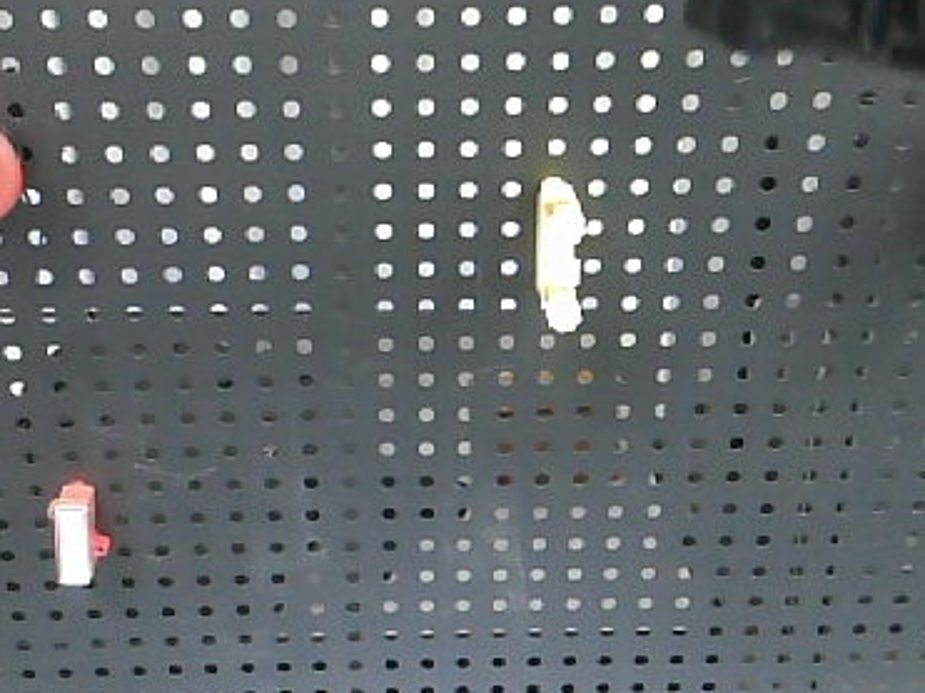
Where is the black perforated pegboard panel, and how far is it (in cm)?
(168, 295), 46.2 cm
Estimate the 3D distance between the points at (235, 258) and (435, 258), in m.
0.074
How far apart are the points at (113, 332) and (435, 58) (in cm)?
16.0
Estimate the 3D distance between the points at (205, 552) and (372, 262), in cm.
14.8
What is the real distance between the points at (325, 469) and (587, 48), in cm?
19.6
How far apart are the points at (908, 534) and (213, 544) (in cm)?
29.4
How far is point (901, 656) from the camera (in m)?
0.550
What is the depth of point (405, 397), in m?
0.490
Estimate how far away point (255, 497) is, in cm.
50.4
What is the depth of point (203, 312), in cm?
46.7
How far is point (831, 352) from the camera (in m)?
0.482
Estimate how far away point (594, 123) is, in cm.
43.9
